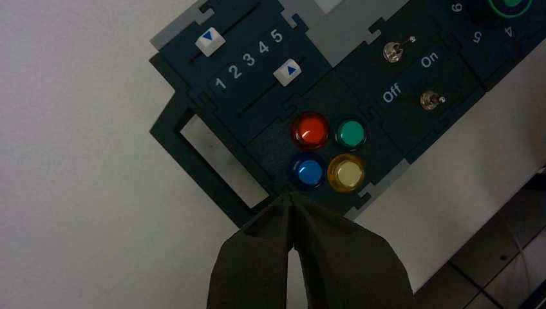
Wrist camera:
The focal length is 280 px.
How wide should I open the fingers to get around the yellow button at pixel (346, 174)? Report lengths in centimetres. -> 3.0 centimetres
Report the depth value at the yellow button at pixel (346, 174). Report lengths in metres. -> 0.226 metres
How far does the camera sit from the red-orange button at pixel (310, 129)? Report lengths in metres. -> 0.220 metres
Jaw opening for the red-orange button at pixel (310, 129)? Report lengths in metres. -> 0.030 metres
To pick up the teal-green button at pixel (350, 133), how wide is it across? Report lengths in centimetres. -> 2.4 centimetres
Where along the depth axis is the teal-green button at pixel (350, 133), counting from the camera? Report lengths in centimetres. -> 22.5 centimetres
